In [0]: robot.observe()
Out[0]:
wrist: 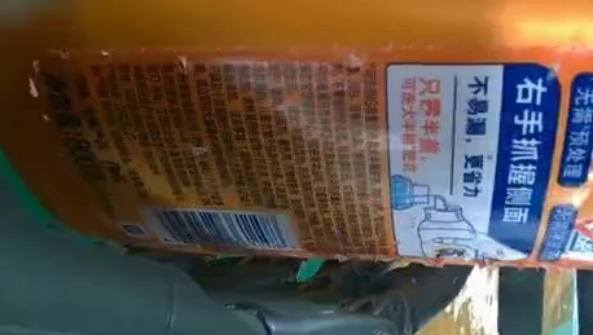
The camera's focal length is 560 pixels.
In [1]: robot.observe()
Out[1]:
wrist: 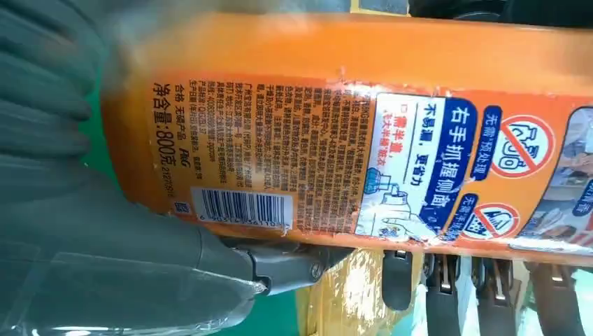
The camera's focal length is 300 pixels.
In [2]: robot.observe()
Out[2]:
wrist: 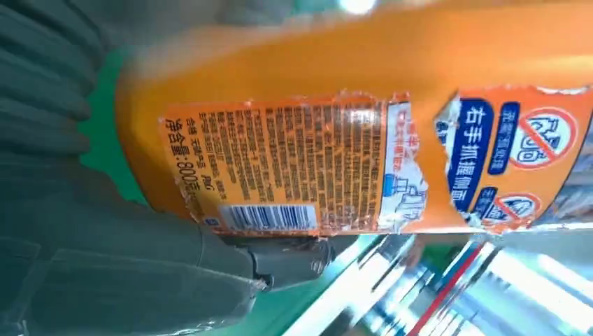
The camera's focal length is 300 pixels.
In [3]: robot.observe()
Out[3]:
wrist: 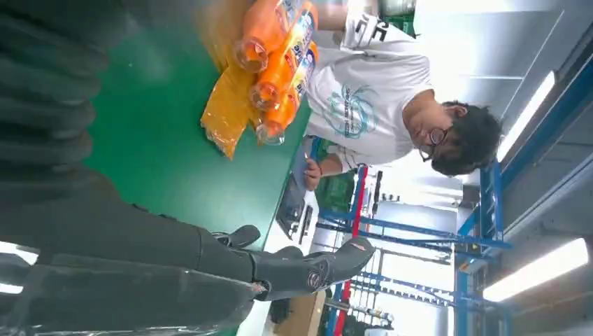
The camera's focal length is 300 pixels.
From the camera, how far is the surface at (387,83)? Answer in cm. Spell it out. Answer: one hundred centimetres
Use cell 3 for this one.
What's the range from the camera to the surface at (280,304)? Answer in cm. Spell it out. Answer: eighty-eight centimetres
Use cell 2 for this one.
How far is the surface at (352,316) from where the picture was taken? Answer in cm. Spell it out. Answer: eighty-eight centimetres
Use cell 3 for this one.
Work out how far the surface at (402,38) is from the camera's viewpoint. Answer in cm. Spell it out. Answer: ninety-four centimetres
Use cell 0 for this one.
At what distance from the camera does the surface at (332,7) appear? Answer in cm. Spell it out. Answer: eight centimetres
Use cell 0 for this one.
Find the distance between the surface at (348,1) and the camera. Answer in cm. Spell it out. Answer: eight centimetres
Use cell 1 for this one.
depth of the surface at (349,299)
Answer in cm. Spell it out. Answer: forty-two centimetres
